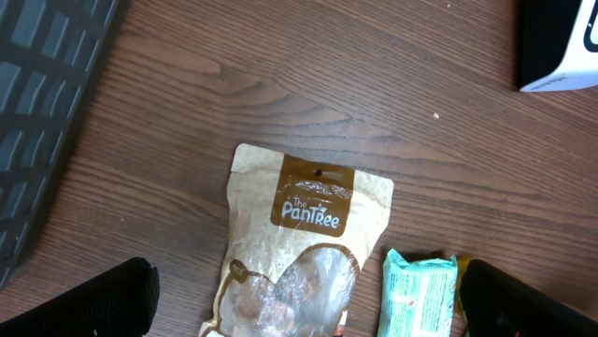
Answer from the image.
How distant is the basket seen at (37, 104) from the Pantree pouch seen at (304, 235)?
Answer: roughly 21.0 cm
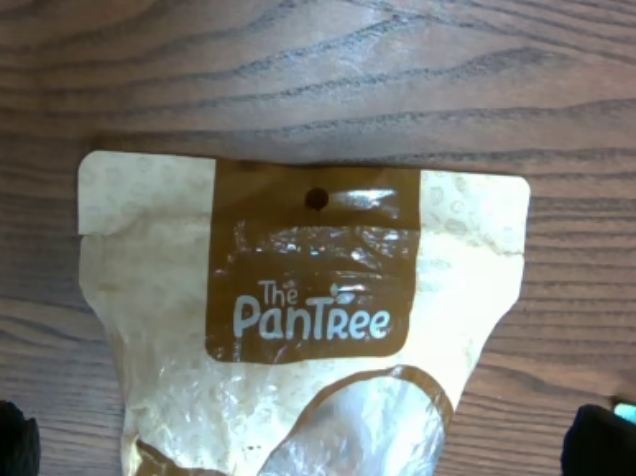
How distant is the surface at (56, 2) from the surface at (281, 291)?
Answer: roughly 11.4 cm
